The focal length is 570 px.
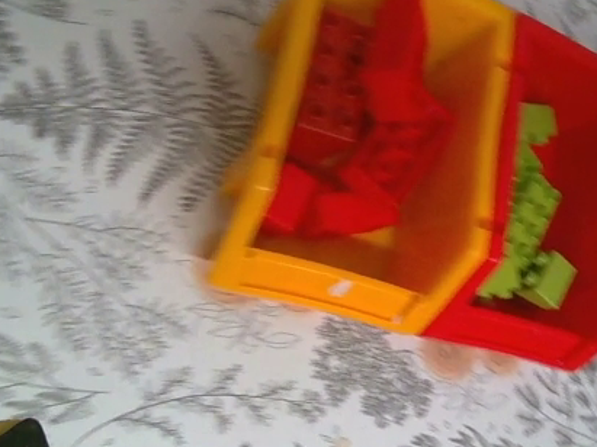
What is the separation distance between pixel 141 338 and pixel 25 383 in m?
0.055

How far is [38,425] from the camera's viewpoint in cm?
9.3

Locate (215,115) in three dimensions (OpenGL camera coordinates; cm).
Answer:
(-4.5, 5.9, -31.5)

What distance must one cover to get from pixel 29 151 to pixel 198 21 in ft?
0.381

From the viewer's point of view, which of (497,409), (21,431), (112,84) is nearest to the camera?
(21,431)

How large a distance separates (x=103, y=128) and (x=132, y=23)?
0.061 m

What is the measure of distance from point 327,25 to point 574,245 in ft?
0.710

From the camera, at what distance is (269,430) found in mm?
298

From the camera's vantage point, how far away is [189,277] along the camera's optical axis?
295mm

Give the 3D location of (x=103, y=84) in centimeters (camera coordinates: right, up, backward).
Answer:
(-10.0, 7.1, -29.4)

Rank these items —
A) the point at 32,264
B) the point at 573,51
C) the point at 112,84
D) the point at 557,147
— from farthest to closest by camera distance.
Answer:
the point at 557,147 → the point at 573,51 → the point at 112,84 → the point at 32,264

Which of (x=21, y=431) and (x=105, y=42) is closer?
(x=21, y=431)

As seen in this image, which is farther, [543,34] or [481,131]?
[543,34]

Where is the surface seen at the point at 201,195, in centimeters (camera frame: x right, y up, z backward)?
(-5.2, 1.5, -30.4)

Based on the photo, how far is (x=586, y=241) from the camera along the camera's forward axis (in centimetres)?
35.6

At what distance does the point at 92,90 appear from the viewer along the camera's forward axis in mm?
292

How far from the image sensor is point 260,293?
0.277 m

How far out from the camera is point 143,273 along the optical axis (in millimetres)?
286

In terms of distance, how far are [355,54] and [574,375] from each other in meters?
0.271

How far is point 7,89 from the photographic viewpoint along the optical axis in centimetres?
27.6

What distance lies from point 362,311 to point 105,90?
0.573 feet

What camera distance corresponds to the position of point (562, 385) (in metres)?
0.379

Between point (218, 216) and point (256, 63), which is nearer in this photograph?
point (218, 216)
